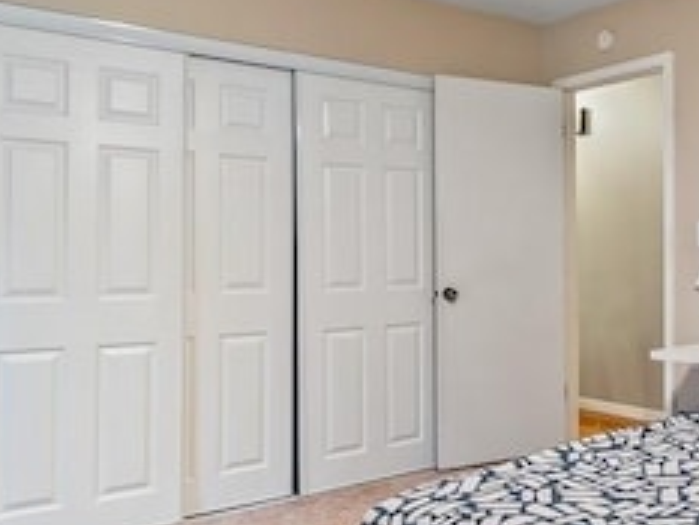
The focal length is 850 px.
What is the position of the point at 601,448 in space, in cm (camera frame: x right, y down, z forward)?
(70, 52, 229)

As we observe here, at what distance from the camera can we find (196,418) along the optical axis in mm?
3944

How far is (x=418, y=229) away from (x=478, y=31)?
115cm

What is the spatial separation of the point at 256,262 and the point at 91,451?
99 cm

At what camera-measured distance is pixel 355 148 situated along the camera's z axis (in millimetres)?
4253

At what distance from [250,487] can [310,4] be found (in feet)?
7.29

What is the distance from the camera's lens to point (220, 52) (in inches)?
156

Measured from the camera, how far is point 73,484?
3683 millimetres

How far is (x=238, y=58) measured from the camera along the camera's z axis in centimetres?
400

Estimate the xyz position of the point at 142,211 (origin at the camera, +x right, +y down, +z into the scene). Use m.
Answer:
(-0.79, -0.21, 3.78)

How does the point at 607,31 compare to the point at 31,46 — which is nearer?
the point at 31,46

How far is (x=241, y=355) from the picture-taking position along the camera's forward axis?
159 inches

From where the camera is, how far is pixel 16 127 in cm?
358

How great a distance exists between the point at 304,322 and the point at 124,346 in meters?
0.78

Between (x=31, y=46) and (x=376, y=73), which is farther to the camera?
(x=376, y=73)

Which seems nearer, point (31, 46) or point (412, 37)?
point (31, 46)

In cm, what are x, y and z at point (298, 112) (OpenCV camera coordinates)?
(-20, -70, 412)

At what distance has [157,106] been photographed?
12.5 feet

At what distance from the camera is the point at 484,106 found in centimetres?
445

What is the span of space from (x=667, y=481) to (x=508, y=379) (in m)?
2.62

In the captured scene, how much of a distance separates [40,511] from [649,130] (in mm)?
3953
